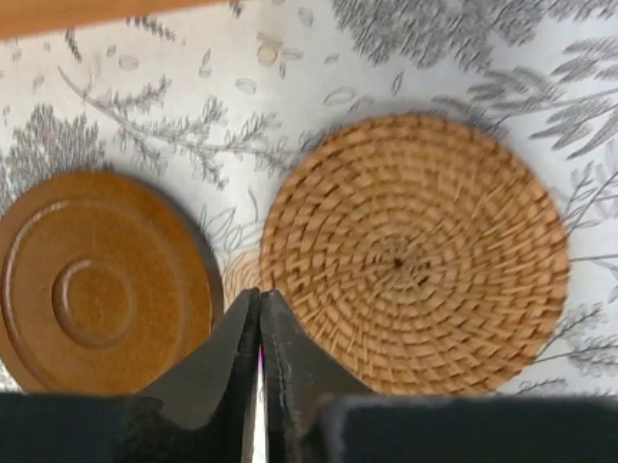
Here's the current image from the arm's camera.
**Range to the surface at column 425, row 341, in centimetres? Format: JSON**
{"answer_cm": 20.5}

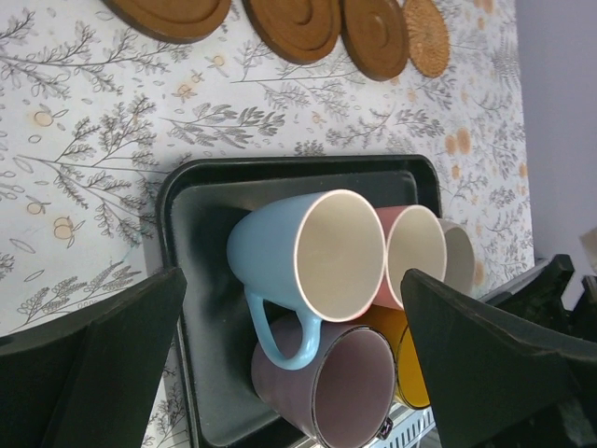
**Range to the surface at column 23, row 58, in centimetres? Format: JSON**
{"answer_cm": 21.1}

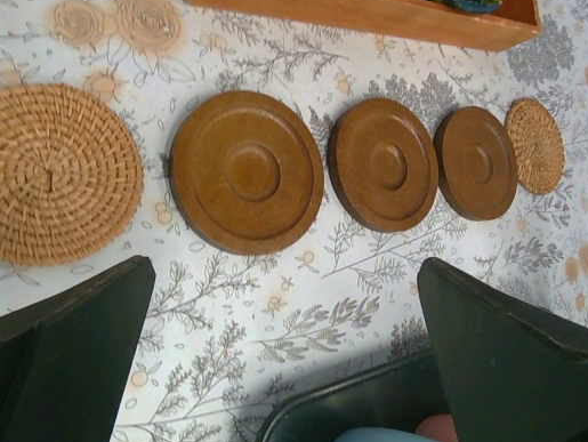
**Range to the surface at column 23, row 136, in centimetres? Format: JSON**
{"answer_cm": 22.7}

